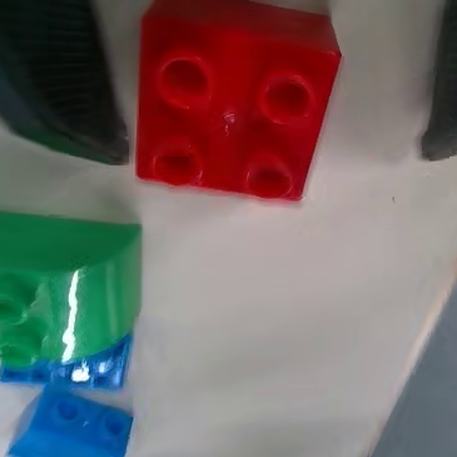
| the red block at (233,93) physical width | 3.0 centimetres |
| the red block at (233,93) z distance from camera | 8.1 centimetres |
